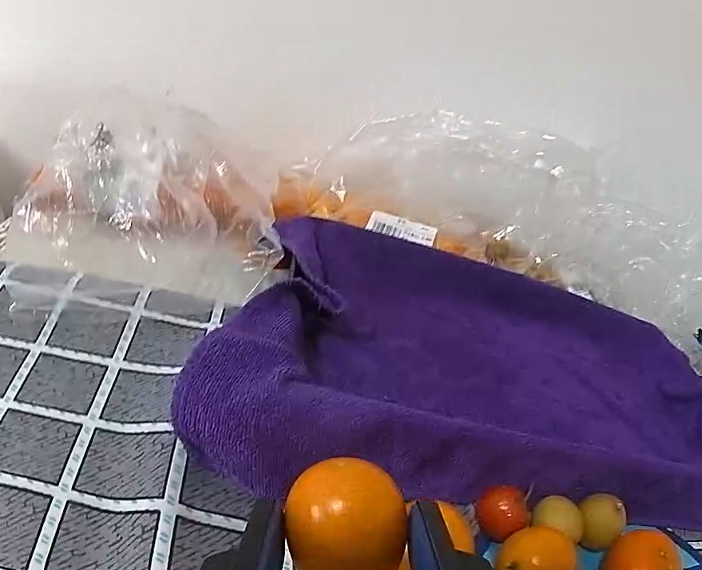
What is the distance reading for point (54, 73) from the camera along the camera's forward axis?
1.409 feet

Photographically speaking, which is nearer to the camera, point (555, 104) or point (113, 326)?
point (113, 326)

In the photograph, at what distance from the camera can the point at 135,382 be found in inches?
7.95

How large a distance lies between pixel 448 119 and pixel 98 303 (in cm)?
32.4

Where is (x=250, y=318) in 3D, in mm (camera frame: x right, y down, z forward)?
(-42, 13, 205)

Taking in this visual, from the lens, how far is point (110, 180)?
298 millimetres

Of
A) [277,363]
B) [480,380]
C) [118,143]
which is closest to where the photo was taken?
[277,363]

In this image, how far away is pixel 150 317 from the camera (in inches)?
9.56

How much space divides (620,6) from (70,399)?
0.61m

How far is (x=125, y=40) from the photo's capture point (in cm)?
42.7

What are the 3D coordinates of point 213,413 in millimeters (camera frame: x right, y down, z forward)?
(-46, 41, 154)

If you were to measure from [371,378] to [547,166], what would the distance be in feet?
0.86

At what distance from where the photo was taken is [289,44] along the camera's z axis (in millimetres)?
447

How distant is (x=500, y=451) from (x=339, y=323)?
0.425ft

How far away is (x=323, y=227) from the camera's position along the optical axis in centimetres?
35.1

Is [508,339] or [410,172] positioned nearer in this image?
[508,339]

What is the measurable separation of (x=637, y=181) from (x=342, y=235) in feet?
1.30

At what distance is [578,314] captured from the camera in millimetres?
382

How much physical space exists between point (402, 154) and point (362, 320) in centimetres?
20.7

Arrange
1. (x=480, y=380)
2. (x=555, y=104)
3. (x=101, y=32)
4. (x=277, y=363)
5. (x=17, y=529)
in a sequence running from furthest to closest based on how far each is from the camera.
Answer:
(x=555, y=104) → (x=101, y=32) → (x=480, y=380) → (x=277, y=363) → (x=17, y=529)

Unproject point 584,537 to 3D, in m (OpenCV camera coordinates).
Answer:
(0.105, 0.106, 0.177)

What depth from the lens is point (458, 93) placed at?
1.556ft

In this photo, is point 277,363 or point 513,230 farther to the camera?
point 513,230
